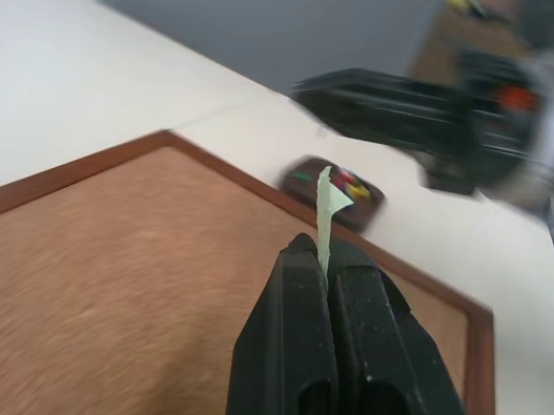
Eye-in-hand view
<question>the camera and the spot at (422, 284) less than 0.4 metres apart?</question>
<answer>yes</answer>
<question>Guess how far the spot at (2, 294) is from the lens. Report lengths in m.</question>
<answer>0.174 metres</answer>
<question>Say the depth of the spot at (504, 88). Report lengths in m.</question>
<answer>0.176 metres</answer>
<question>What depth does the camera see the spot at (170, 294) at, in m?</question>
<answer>0.206 metres</answer>
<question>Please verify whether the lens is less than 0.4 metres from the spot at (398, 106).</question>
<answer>yes</answer>
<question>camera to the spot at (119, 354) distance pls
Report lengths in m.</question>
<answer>0.171 metres</answer>
